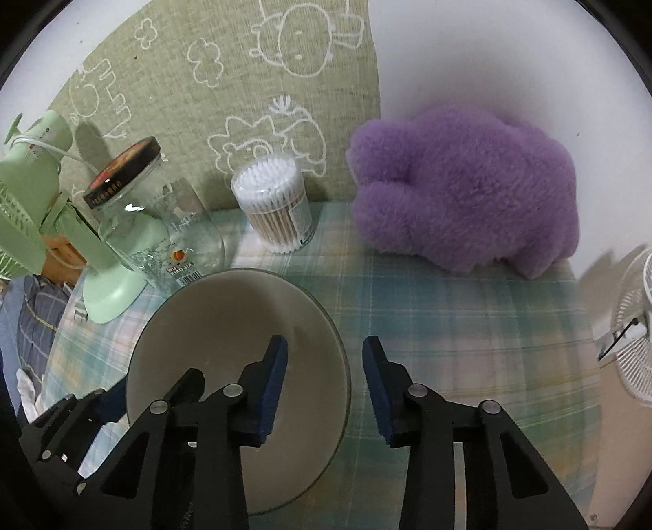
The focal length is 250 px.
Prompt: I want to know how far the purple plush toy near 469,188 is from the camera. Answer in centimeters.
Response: 14cm.

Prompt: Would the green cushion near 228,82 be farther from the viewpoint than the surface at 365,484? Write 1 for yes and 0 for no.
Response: 1

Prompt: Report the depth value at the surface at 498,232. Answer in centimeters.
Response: 15cm.

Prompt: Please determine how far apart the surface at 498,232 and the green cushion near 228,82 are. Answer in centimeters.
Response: 25cm.

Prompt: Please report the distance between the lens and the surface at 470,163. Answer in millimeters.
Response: 134mm.

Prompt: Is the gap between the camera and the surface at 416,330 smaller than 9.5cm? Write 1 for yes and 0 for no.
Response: 0

